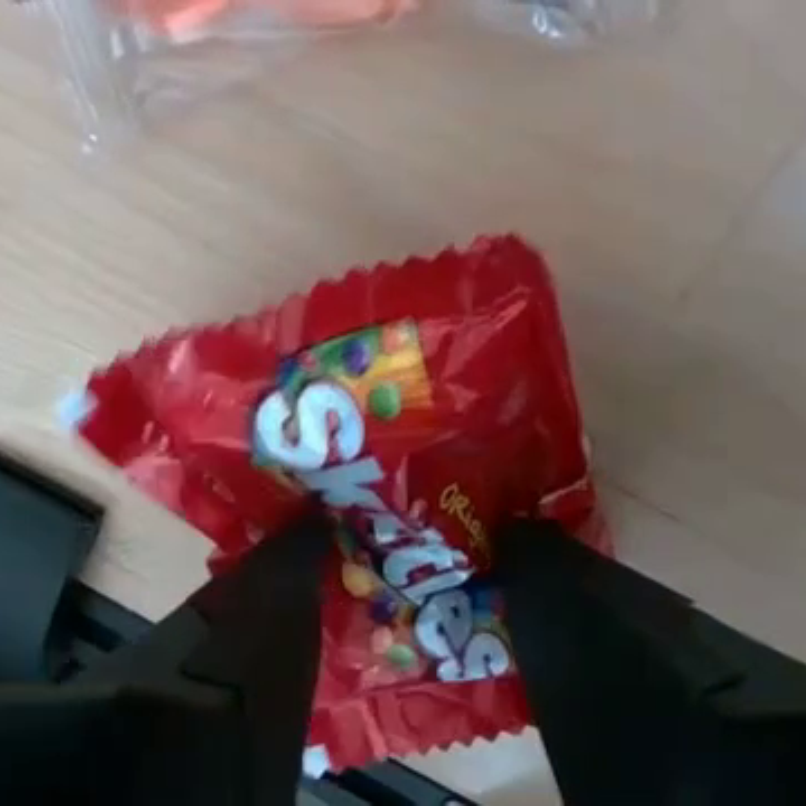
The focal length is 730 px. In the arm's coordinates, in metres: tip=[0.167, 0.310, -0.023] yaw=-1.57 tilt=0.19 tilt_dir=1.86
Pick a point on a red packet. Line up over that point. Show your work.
Red packet: pixel (379, 395)
Spot straight below the gripper: (418, 532)
Gap right in the image ≈ -0.005 m
Gap up in the image ≈ 0.025 m
Image right, in the arm's axes = (cos(yaw), sin(yaw)) = (cos(-1.57), sin(-1.57)) = (0.001, -1.000)
Image up, in the arm's axes = (-sin(yaw), cos(yaw)) = (1.000, 0.001)
Move = gap right × image right + gap up × image up = -0.005 × (0.001, -1.000) + 0.025 × (1.000, 0.001) = (0.025, 0.005) m
New position = tip + move = (0.167, 0.310) + (0.025, 0.005) = (0.192, 0.315) m
Distance to move = √(0.025² + 0.005²) = 0.025 m
Lined up to begin with (within 0.02 m)? 0.025 ≥ 0.02, so no
